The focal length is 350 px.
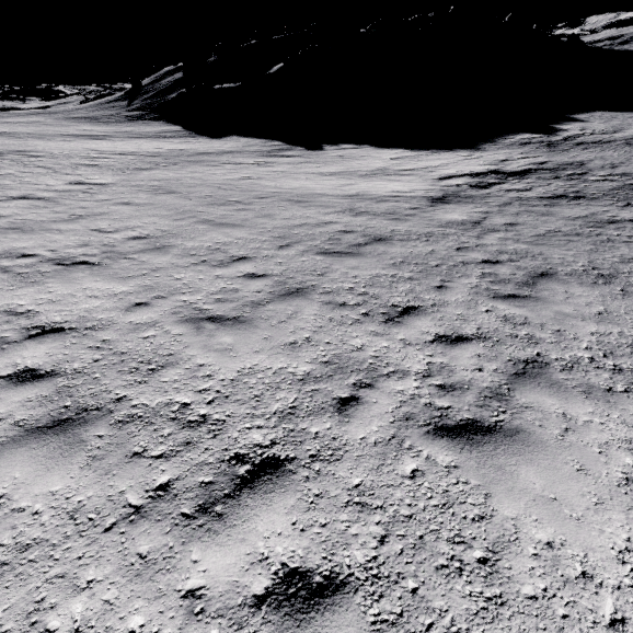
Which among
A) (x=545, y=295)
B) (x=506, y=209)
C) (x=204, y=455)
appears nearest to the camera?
(x=204, y=455)

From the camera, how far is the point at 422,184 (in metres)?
17.6

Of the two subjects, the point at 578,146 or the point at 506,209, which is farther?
the point at 578,146

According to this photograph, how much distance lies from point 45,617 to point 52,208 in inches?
505

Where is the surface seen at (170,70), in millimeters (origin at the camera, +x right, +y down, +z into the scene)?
(-32108, -54046, 74948)

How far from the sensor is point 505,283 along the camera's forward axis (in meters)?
7.73

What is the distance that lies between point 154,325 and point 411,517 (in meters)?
4.50

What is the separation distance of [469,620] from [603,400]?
3610 mm

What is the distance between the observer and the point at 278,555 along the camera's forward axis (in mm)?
2772

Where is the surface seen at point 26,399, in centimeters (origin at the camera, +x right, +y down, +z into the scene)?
(-333, 95, 406)

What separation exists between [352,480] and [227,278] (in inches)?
201

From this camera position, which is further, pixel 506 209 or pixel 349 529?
pixel 506 209

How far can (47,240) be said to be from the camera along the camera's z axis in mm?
8874

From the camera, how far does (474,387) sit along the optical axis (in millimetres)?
4747

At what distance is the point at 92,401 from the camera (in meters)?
4.08

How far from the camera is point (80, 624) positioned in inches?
91.9

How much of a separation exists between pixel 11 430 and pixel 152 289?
11.4ft

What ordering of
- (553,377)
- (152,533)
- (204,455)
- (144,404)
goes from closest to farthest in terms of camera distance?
(152,533), (204,455), (144,404), (553,377)

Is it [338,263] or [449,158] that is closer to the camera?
[338,263]

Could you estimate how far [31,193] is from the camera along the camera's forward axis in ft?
43.8

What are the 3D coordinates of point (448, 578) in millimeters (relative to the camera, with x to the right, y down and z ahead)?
(992, 1968, 2712)

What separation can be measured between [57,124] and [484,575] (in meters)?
60.5

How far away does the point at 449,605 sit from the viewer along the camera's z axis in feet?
8.42
